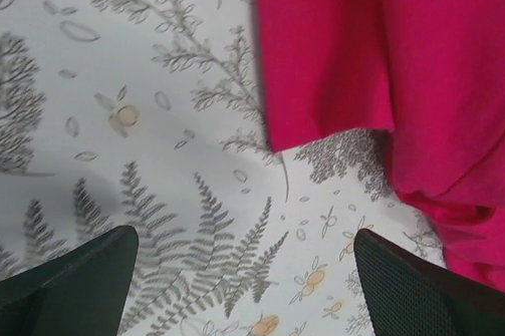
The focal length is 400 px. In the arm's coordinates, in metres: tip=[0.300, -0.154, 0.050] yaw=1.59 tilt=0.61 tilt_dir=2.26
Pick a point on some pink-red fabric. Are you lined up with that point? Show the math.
Pink-red fabric: pixel (440, 44)
Going straight down, the gripper lands at: (205, 194)
Error right in the picture: about 0.086 m
Error up in the picture: about 0.063 m
Picture right, in the arm's axes = (cos(yaw), sin(yaw)) = (cos(1.59), sin(1.59)) = (-0.019, 1.000)
Picture up, in the arm's axes = (-sin(yaw), cos(yaw)) = (-1.000, -0.019)
Move = error right * picture right + error up * picture up = 0.086 * (-0.019, 1.000) + 0.063 * (-1.000, -0.019) = (-0.065, 0.085) m
Goal = tip + move = (0.300, -0.154) + (-0.065, 0.085) = (0.235, -0.069) m
Distance to move = sqrt((-0.065)^2 + 0.085^2) = 0.107 m
Lined up (within 0.02 m)? 0.107 >= 0.02, so no
